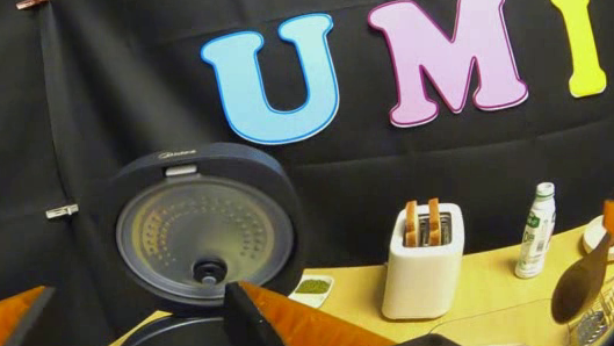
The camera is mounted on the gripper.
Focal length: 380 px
- Does the gap between the lens and pixel <100, 337> exceed 20 inches? (yes/no)
- yes
- How far are pixel <70, 181> and pixel <244, 117> from each other?
- 22.9 inches
- So how far away from us is pixel <15, 34> in this picture?
- 29.2 inches
- For this image, determine the depth of pixel <244, 117>.
- 35.1 inches
- Could you tell me how far apart pixel <374, 208> and pixel <15, 34> really are?
- 44.4 inches
- How far away from the viewer does pixel <150, 149> sit?
- 36.3 inches
